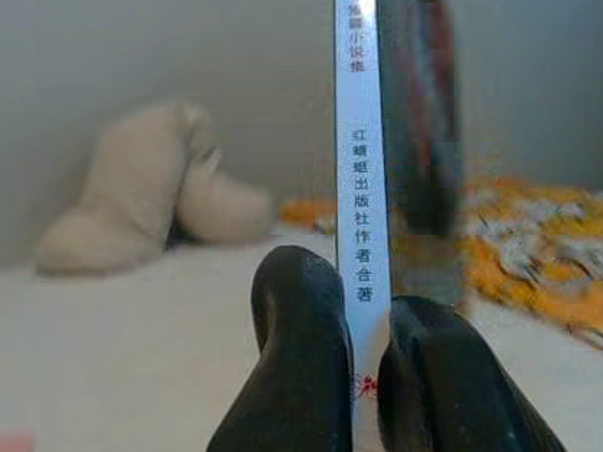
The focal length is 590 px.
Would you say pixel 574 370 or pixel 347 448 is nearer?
pixel 347 448

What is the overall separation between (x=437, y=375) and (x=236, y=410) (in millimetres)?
24

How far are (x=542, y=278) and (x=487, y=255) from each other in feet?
0.47

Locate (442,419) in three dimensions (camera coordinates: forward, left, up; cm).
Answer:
(6.4, -1.6, -2.1)

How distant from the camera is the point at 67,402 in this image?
644 mm

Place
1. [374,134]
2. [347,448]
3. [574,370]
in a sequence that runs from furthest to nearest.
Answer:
[574,370], [374,134], [347,448]

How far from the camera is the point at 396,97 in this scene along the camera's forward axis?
12.3 cm

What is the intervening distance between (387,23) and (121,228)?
1084 mm

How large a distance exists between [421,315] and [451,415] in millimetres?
23

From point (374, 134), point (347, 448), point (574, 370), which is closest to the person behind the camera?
point (347, 448)

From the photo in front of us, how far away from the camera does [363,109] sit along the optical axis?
0.11 meters

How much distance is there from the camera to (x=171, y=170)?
1199 mm

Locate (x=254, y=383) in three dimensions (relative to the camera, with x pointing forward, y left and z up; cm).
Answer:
(6.9, 0.6, -1.9)

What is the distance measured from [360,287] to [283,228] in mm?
1273

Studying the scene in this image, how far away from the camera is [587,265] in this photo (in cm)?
93.0

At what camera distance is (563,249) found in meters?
1.02

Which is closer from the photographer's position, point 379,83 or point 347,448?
point 347,448

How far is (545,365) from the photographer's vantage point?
2.150 ft

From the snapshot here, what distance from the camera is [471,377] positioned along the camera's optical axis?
2.66 inches

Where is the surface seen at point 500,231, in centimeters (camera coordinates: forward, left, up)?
(117.6, -40.2, -1.1)

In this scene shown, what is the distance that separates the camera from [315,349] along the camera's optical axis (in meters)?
0.07
